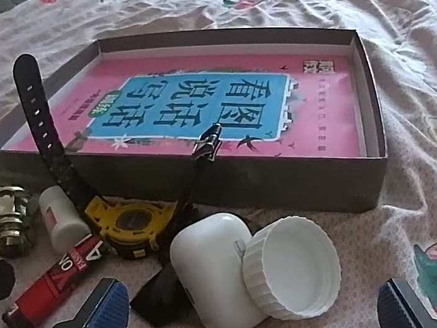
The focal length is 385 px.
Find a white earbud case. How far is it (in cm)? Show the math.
Location: (216, 271)
Opposite edges: (196, 222), (252, 327)
Size in pixels = sqrt((252 - 196)^2 + (327 - 222)^2) = 119 px
Physical size ≈ 5.8 cm
Depth = focal length * physical size / size in pixels = 385 * 5.8 / 119 = 18.8 cm
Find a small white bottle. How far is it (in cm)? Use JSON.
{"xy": [63, 213], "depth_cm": 21.8}
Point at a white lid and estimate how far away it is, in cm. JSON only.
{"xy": [294, 268], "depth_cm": 17.8}
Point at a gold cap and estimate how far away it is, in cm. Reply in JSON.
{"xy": [9, 225], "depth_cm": 20.5}
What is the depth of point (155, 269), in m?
0.213
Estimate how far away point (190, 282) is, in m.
0.174
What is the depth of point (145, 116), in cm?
31.5
